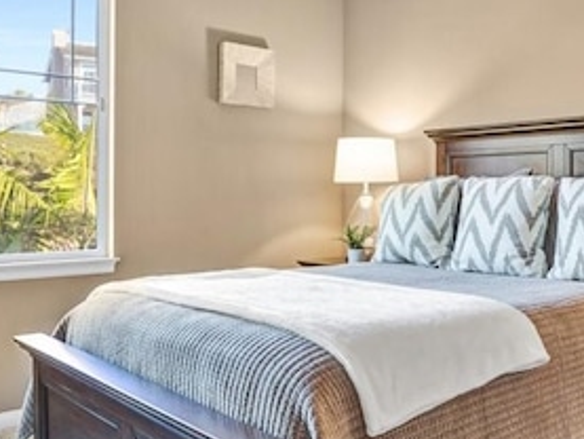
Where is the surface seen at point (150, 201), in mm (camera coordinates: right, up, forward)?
(-738, 101, 3996)

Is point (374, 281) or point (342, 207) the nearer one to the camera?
point (374, 281)

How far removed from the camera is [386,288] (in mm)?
2498

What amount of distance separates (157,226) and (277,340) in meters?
2.35

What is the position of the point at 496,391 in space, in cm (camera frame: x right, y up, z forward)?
(57, -47, 193)

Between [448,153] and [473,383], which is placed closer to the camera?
[473,383]

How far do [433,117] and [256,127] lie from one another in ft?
3.49

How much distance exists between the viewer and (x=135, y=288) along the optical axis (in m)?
2.54

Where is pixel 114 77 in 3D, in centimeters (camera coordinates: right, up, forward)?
(-90, 74, 386)

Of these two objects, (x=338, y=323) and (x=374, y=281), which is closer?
(x=338, y=323)

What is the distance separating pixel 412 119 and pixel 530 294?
212 centimetres

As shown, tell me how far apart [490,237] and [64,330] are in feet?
5.62

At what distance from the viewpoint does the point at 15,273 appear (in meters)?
3.61

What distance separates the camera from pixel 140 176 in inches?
156

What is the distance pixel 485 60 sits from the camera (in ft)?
12.6

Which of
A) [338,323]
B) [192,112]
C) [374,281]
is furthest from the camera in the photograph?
[192,112]

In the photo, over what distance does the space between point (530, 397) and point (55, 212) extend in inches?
105

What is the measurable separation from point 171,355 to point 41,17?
2365 millimetres

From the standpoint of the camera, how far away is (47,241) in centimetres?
381

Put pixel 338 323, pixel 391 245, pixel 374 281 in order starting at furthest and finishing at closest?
pixel 391 245, pixel 374 281, pixel 338 323

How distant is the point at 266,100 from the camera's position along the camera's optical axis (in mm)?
4372

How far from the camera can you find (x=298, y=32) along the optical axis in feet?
14.9

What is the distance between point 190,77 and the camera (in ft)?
13.5
